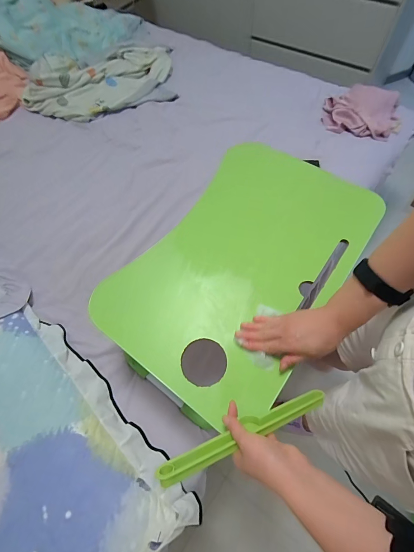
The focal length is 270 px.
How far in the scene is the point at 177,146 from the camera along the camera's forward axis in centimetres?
104.7

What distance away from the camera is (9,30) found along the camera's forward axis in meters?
1.229

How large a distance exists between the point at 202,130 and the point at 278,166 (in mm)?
569

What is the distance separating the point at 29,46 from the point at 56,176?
865 millimetres

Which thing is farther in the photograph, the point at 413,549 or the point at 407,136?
the point at 407,136

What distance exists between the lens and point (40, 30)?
1.228 meters

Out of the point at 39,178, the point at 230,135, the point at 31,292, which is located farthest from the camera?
the point at 230,135

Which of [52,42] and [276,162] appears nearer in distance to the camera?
[276,162]

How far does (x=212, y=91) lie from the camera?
1.118m

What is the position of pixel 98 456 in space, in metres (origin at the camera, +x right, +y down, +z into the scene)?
(-0.224, 0.374, 0.557)

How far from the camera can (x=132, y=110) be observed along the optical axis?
1.111 m

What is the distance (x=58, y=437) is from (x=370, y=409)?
1.932 feet

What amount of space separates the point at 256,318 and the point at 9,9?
1778 millimetres

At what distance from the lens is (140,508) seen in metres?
0.519

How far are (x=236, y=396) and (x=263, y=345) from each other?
9.5 centimetres

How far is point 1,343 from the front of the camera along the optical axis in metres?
0.664

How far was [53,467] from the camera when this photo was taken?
53.6 cm

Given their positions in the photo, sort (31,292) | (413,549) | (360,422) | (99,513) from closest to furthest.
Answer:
(413,549), (360,422), (99,513), (31,292)

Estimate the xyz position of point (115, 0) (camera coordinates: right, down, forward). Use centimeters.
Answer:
(-59.8, -180.6, 176.1)

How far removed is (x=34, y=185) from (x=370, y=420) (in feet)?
3.771

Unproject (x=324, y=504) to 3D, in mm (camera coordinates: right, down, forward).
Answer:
(121, 235, 277)

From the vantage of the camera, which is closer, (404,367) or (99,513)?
(404,367)

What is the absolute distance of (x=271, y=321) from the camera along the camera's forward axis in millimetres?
475
